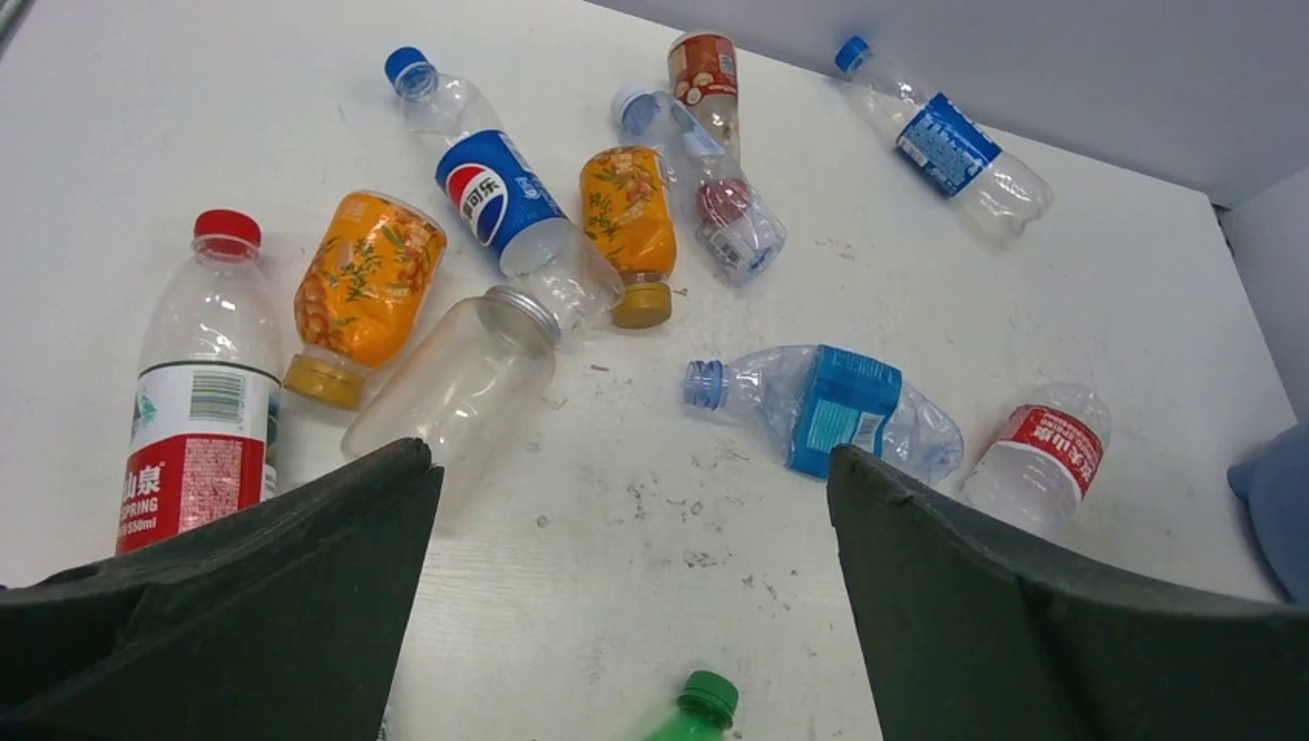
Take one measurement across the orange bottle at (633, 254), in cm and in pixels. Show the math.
Real size ≈ 12.1 cm
Opposite edges: (615, 149), (646, 327)
Size in the image = √((646 − 615)² + (327 − 149)²) = 181 px
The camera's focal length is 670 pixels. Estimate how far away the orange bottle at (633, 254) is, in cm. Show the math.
Distance from the camera = focal length × real size ÷ size in the image = 670 × 12.1 ÷ 181 = 44.8 cm
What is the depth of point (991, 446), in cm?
49.7
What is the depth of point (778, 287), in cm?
52.4
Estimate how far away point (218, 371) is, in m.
0.322
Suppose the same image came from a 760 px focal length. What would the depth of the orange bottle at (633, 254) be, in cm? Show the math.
Distance from the camera = focal length × real size ÷ size in the image = 760 × 12.1 ÷ 181 = 50.8 cm
